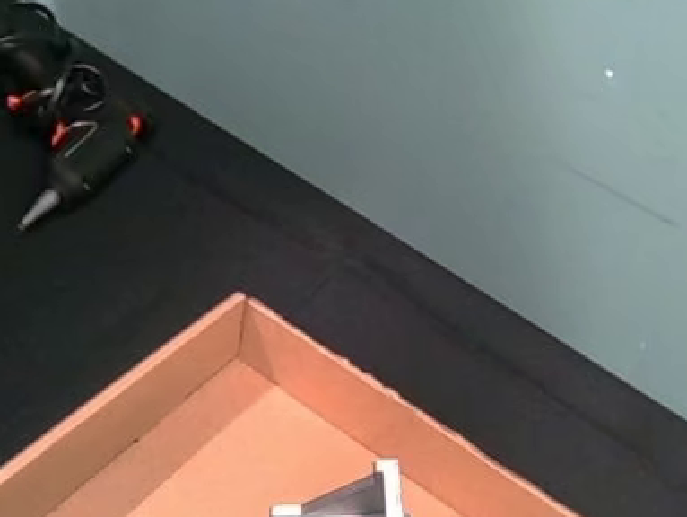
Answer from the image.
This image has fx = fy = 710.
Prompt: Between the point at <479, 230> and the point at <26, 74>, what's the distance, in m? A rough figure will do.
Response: Approx. 0.46 m

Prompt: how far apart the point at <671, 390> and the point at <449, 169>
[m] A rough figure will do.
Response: Approx. 0.31 m

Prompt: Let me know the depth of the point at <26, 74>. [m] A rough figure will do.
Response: Approx. 0.41 m

